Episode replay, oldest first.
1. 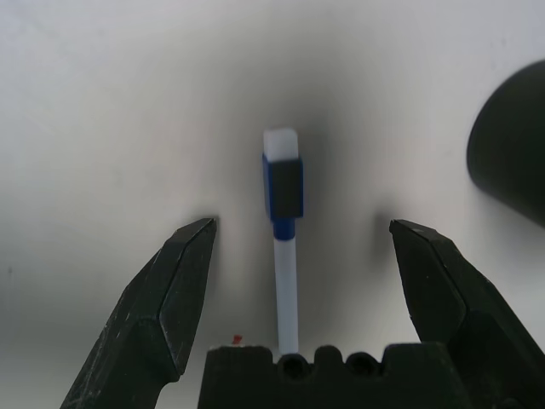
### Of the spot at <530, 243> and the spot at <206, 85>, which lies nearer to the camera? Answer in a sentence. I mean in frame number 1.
Of the spot at <206, 85> and the spot at <530, 243>, the one nearer the lens is the spot at <206, 85>.

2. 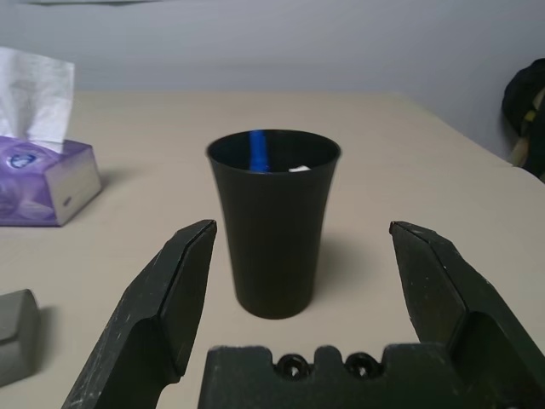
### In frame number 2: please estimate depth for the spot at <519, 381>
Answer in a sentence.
The spot at <519, 381> lies at roughly 2.6 inches from the camera.

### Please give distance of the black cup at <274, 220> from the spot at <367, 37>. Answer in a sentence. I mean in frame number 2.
In the real scene, the black cup at <274, 220> and the spot at <367, 37> are separated by 53.1 inches, point to point.

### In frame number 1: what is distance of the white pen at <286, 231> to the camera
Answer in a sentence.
The picture puts the white pen at <286, 231> at a depth of 5.2 inches.

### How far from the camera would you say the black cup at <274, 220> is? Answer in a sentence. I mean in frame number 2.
Relative to the camera, the black cup at <274, 220> sits at a depth of 7.5 inches.

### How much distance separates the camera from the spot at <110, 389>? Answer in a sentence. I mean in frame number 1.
In camera coordinates, the spot at <110, 389> has a depth of 2.5 inches.

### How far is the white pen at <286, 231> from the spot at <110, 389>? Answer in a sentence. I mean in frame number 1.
distance from the white pen at <286, 231> to the spot at <110, 389> is roughly 3.3 inches

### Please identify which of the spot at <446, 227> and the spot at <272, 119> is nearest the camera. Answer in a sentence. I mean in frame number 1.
Checking the spot at <446, 227> against the spot at <272, 119>, the one with less depth is the spot at <272, 119>.

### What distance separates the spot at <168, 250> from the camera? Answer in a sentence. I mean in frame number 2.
Measured from the camera, the spot at <168, 250> is 3.9 inches away.

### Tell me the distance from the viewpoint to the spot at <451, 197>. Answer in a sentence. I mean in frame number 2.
The z-distance from the camera to the spot at <451, 197> is 15.7 inches.

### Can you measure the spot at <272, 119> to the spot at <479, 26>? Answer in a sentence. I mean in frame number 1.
The distance from the spot at <272, 119> to the spot at <479, 26> is 3.2 inches.

